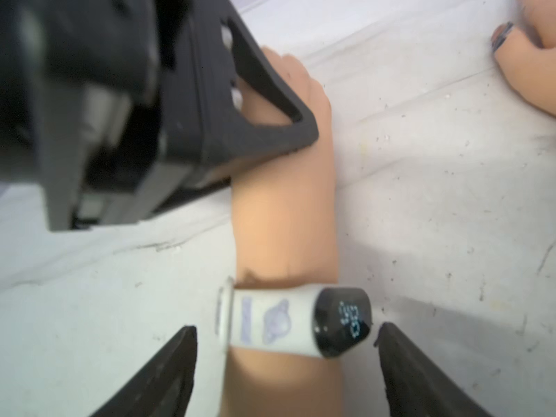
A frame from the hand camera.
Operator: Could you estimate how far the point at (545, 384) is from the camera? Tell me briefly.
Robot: Its depth is about 0.086 m.
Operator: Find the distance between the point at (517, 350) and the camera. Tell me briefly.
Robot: Its depth is about 0.093 m.
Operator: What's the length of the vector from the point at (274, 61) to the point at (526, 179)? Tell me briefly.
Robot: approx 0.150 m
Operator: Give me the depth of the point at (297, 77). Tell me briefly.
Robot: Maybe 0.138 m.
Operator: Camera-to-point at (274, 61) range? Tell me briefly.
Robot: 0.130 m.
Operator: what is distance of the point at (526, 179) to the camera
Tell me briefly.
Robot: 0.122 m or so.
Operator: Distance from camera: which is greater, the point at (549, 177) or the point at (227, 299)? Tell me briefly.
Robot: The more distant is the point at (549, 177).
